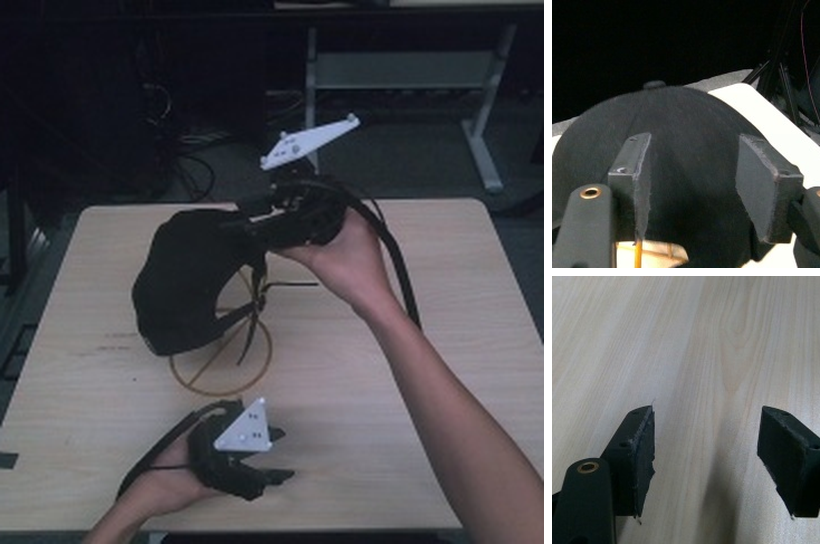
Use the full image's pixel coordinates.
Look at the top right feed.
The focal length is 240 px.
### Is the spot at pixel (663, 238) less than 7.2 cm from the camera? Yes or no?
no

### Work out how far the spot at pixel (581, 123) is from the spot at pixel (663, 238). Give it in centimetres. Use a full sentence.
The Euclidean distance from the spot at pixel (581, 123) to the spot at pixel (663, 238) measures 9.0 cm.

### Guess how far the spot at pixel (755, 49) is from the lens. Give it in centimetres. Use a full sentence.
From the viewpoint of this photo, the spot at pixel (755, 49) is 134.7 cm away.

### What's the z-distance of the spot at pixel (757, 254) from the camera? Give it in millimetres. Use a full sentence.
The range from the camera to the spot at pixel (757, 254) is 155 mm.

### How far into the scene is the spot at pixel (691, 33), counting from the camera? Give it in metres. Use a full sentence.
The spot at pixel (691, 33) is at a depth of 1.099 m.

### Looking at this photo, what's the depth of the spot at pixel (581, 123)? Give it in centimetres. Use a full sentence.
Along the camera's viewing axis, the spot at pixel (581, 123) is 15.8 cm out.

